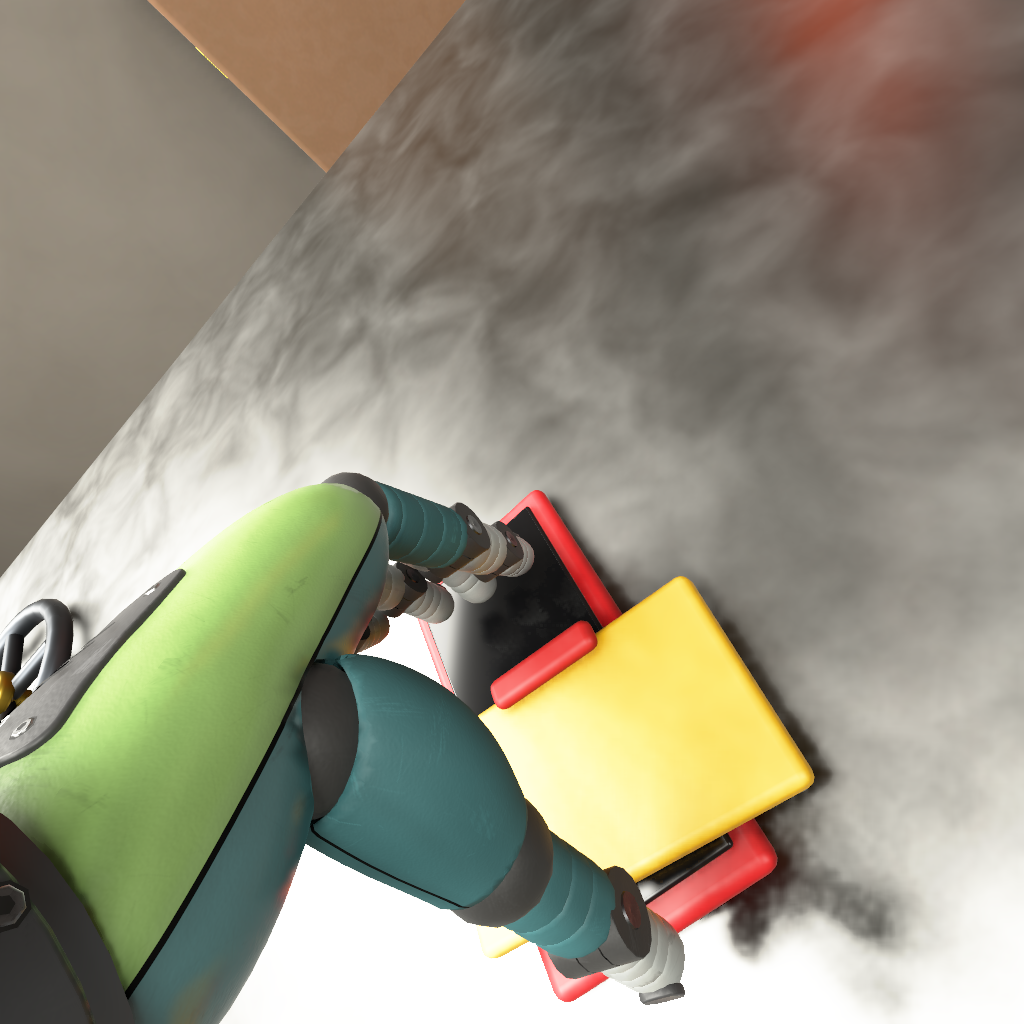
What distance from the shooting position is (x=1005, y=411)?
0.575 feet

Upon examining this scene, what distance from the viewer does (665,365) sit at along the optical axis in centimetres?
25.2

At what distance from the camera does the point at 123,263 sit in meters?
1.284

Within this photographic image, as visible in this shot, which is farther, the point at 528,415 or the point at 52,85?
the point at 52,85

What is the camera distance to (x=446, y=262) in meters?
0.381

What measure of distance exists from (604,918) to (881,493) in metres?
0.133

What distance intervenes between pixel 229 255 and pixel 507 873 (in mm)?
1492

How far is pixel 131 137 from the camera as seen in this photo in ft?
3.851

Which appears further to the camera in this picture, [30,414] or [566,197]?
[30,414]

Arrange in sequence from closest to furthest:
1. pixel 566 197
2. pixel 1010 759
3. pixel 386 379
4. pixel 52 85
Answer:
pixel 1010 759, pixel 566 197, pixel 386 379, pixel 52 85

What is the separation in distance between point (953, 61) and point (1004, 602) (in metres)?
0.194

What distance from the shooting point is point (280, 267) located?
53.6 centimetres

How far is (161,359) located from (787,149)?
4.782ft

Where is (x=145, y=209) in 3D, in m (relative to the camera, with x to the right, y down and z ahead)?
(-0.691, -0.570, 1.247)

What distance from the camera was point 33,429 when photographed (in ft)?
4.578

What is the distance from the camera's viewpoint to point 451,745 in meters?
0.100

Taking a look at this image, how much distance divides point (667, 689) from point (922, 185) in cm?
18.5

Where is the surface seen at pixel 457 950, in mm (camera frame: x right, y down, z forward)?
(-17, 137, 207)

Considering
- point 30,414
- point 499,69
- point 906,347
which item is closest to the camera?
point 906,347

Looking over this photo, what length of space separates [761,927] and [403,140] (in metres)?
0.519

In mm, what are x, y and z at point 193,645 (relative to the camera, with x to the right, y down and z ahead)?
(-41, 17, 86)

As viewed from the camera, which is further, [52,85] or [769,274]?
[52,85]

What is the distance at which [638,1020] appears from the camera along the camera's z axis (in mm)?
169
